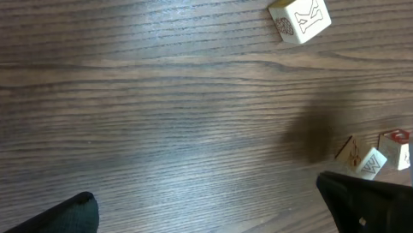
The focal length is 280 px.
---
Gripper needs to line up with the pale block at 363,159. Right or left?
Right.
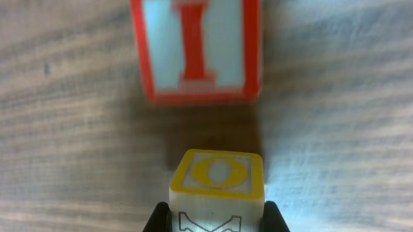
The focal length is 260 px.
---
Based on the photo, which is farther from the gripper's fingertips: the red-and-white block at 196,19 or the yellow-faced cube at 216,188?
The red-and-white block.
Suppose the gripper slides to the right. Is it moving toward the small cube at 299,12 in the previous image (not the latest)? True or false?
True.
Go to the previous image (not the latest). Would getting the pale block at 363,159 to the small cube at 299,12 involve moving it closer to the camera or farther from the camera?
Closer.
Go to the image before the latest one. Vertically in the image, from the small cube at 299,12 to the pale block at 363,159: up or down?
Down.
